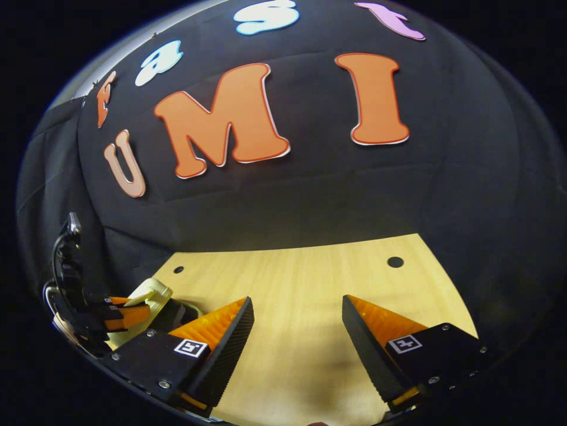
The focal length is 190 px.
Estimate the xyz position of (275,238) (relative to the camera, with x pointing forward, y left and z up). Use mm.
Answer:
(687, 29, -104)

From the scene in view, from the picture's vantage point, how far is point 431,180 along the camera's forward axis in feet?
1.541

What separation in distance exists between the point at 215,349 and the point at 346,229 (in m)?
0.613

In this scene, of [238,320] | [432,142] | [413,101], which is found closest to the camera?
[238,320]

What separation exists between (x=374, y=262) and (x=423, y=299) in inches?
8.91

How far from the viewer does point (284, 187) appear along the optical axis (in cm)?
55.2

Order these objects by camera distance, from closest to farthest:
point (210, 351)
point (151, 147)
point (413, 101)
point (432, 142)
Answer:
point (210, 351) < point (413, 101) < point (432, 142) < point (151, 147)

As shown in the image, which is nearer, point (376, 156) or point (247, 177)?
point (376, 156)

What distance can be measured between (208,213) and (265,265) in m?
0.298

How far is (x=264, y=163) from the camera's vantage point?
510mm

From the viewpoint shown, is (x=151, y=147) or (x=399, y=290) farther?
(x=151, y=147)

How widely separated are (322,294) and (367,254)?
23.0 cm

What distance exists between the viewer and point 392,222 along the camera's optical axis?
58.7 cm

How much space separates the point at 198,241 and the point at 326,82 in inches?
30.95

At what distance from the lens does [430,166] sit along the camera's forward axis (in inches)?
17.39

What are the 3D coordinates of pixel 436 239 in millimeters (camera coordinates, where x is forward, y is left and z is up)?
(583, -617, -119)

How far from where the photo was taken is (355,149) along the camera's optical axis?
457mm

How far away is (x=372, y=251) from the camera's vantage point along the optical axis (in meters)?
0.603

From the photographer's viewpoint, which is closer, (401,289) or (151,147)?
(401,289)

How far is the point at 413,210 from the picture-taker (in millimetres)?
546

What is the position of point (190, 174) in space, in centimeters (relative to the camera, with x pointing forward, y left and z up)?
(55.1, 30.0, 14.0)

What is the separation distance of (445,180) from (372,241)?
37.8cm

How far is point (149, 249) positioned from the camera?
82.3 cm
